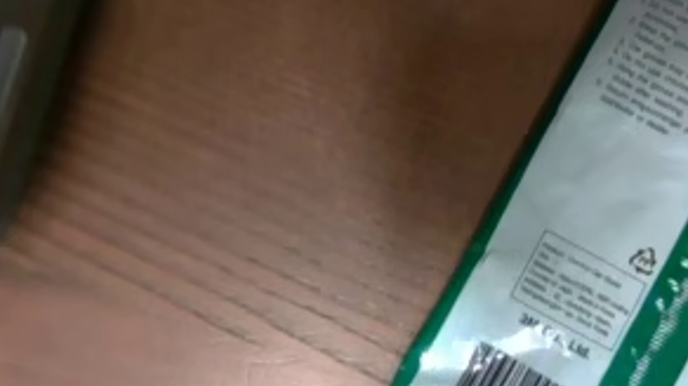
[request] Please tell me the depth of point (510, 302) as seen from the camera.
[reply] 220 millimeters.
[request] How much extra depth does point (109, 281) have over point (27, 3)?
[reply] 44 millimeters.
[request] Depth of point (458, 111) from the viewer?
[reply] 231 millimeters.
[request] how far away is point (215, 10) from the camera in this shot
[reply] 241 millimeters.
